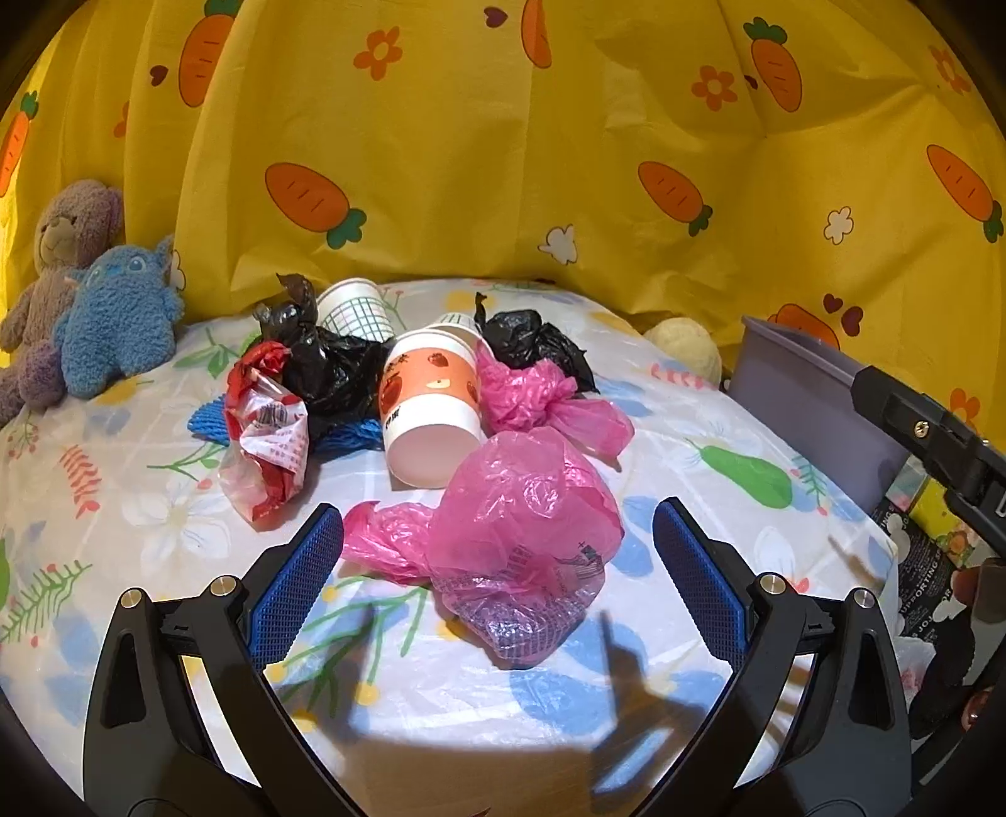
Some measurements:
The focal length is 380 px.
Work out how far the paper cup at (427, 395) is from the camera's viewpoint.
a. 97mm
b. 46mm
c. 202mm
c.
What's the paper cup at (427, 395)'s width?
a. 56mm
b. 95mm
a.
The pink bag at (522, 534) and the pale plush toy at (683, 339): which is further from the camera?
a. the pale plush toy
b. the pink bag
a.
